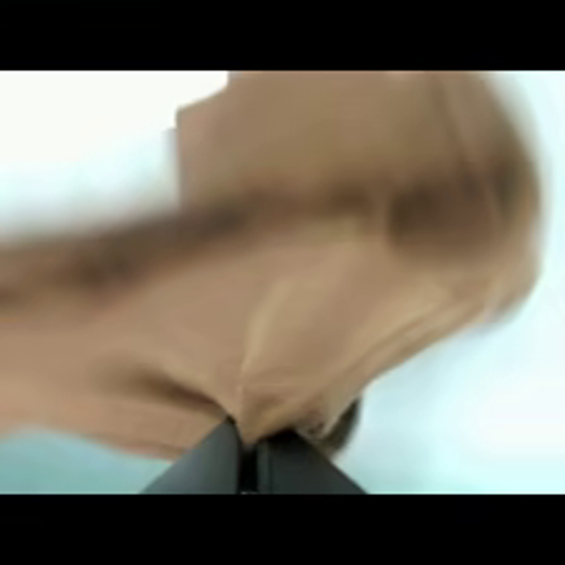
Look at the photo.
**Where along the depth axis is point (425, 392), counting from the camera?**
386 millimeters

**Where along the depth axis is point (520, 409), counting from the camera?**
360 millimeters

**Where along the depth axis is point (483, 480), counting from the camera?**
362 millimeters

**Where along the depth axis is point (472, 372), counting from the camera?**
376 millimeters

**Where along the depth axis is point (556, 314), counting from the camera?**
360 millimeters

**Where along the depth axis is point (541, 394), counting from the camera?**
357 millimeters

